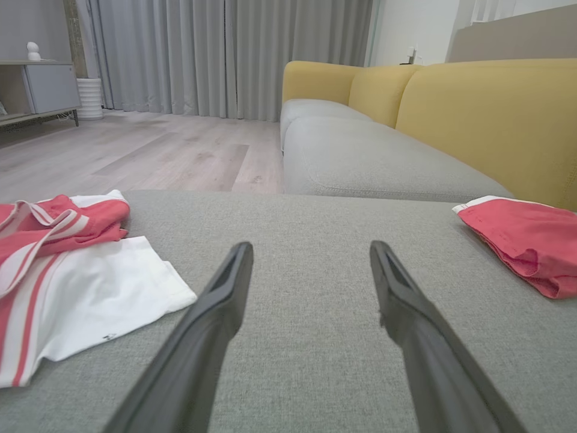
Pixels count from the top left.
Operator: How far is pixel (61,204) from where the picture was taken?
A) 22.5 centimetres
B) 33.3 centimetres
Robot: B
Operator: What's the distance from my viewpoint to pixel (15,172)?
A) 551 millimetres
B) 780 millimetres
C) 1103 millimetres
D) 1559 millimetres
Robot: D
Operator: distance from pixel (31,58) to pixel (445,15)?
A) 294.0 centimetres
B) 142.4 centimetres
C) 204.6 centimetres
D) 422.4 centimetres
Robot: A
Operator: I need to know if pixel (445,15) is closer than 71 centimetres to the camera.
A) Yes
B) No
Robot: B
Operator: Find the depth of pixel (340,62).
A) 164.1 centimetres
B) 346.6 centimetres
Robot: B
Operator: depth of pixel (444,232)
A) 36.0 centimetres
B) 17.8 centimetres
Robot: A
